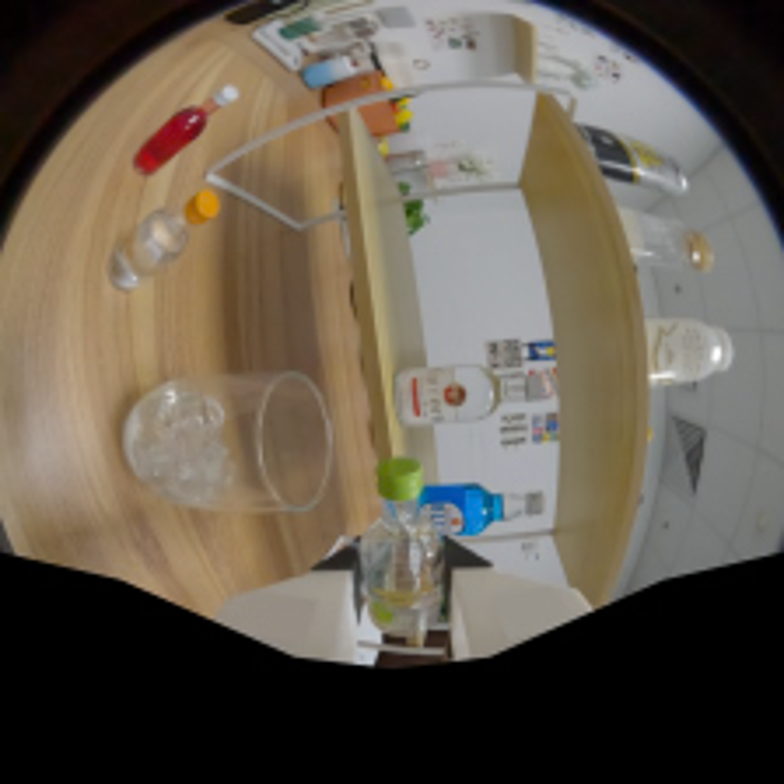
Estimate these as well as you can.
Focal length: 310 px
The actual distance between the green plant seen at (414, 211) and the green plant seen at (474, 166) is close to 14.9 inches.
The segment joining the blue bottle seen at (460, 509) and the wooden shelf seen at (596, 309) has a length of 7.2 inches.
